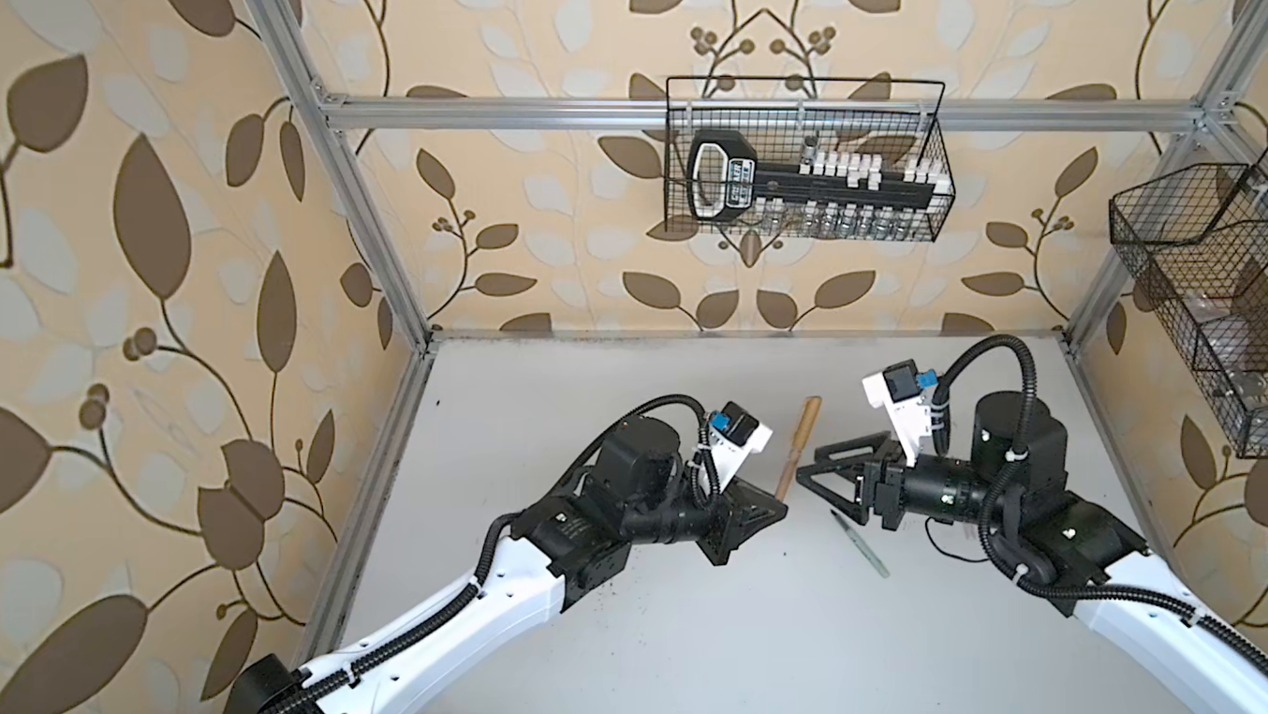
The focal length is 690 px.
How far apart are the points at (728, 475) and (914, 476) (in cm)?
17.0
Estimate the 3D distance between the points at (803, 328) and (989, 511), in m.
0.72
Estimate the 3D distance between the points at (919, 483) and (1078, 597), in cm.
15.4
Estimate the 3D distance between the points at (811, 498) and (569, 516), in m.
0.23
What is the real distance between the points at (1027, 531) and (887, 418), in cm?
14.8
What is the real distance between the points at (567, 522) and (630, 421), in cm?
10.0
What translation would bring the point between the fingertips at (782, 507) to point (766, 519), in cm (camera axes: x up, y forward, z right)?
-1.0, -1.7, -1.8
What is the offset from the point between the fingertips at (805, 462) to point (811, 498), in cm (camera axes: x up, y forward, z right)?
-3.1, -3.8, 0.0
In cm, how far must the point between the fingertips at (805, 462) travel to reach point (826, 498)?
5.4
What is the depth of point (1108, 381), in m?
1.19
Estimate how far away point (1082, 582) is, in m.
0.51
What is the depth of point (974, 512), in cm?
60.2
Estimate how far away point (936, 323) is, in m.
1.24
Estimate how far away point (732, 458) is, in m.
0.65
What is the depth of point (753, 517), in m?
0.72
